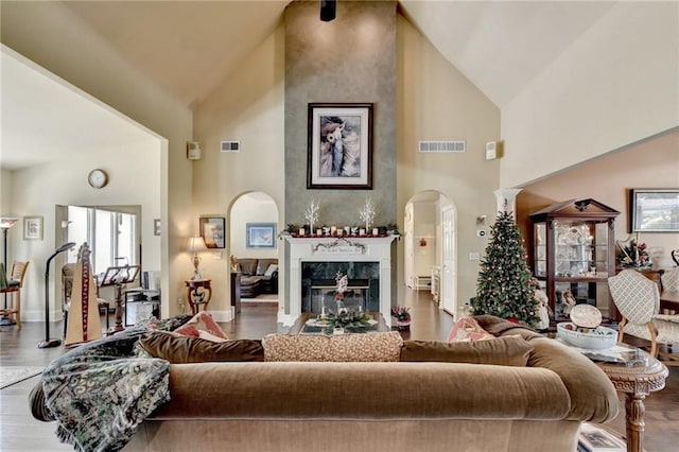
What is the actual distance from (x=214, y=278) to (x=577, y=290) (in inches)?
239

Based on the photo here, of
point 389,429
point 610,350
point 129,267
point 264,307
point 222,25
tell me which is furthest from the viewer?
point 264,307

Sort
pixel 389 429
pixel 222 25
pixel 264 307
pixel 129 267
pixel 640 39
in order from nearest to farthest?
1. pixel 389 429
2. pixel 640 39
3. pixel 222 25
4. pixel 129 267
5. pixel 264 307

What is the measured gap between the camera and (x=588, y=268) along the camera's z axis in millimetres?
5363

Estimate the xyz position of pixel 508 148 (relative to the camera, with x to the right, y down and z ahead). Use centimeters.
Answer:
(288, -133, 584)

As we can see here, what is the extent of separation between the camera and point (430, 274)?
9.82 m

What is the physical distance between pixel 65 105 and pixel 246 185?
107 inches

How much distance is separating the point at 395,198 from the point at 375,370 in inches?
181

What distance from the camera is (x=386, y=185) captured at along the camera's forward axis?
19.5 ft

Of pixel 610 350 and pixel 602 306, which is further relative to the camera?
pixel 602 306

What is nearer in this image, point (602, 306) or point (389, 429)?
point (389, 429)

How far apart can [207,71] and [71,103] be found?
1995 millimetres

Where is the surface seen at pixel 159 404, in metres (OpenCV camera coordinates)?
(-0.76, 0.76, 1.45)

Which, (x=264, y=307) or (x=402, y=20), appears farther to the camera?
(x=264, y=307)

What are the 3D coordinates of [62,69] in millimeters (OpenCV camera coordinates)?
(-2655, -1497, 3277)

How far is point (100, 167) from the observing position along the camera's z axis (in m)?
6.11

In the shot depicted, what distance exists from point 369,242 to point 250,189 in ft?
7.76

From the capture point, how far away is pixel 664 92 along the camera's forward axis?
2756 mm

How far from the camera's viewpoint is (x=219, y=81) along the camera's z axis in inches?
239

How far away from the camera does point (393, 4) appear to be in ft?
19.4

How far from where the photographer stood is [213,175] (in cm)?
623

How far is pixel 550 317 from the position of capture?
523 cm

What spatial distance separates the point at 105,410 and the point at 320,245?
4.49m
